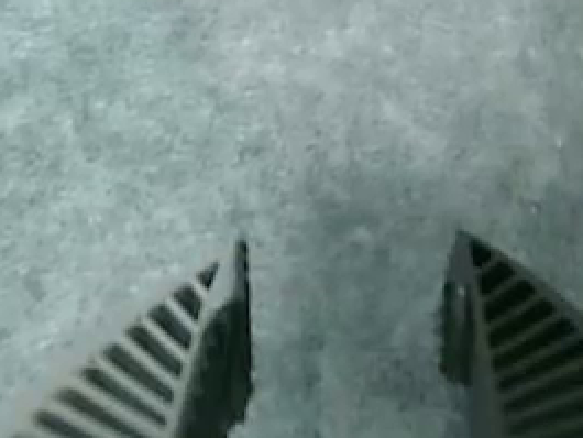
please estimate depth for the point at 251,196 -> 6.1 inches.
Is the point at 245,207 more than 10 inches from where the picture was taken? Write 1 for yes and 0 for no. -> 0
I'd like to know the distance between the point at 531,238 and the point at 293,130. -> 1.6 inches.
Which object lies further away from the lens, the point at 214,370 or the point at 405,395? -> The point at 405,395.
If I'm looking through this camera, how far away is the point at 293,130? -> 6.1 inches.
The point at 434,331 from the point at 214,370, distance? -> 1.8 inches.
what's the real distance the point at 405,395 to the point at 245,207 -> 1.4 inches.
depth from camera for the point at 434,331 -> 5.8 inches.
